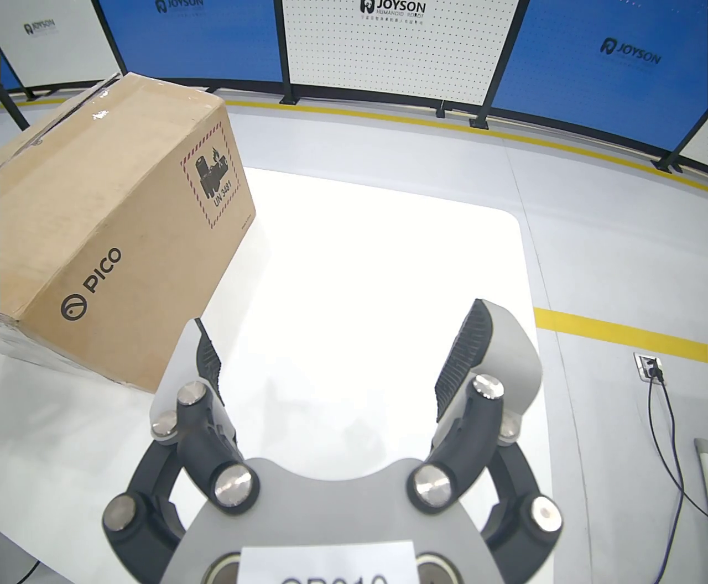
the box at (112, 233) range from camera ... 19.6cm.
camera range gap pixel (564, 396) over pixel (214, 104) ... 56.5cm.
depth to pixel (474, 196) ... 147.4cm.
greater camera distance (pixel (602, 318), pixel (458, 166)) ... Pixel (458, 166).
depth of pixel (604, 81) ... 150.0cm.
pixel (568, 380) depth ... 87.1cm.
straight-line distance pixel (458, 166) to pixel (602, 318) ... 113.6cm.
